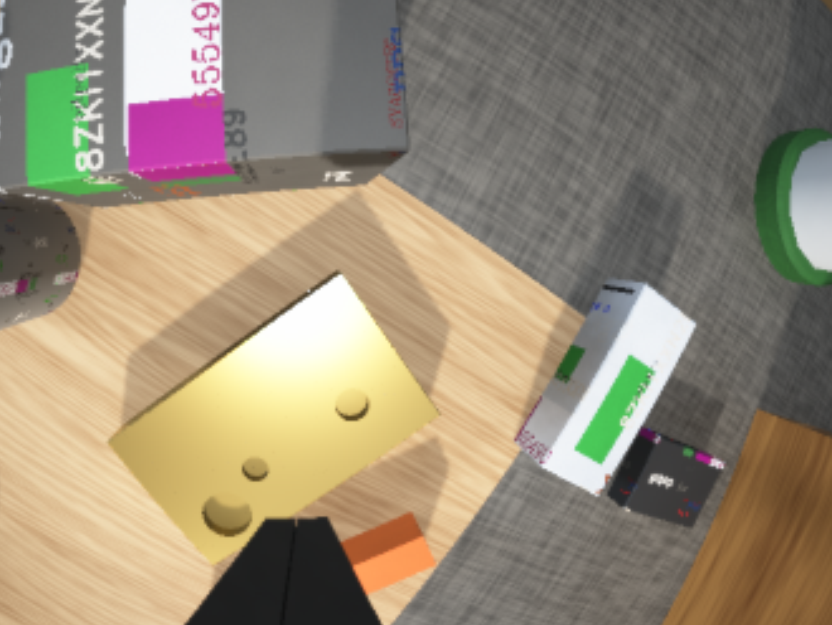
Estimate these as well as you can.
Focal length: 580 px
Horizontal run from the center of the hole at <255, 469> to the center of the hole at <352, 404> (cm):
5
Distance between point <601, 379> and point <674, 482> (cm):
9
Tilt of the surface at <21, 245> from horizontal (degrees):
90
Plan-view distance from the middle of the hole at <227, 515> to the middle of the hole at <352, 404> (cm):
7
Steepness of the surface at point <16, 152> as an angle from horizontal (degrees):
0
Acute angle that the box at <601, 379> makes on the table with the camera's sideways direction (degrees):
58
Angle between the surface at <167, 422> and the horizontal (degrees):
1
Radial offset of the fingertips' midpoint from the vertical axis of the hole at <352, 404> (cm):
2
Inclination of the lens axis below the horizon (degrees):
76
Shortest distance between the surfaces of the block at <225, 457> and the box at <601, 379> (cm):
5
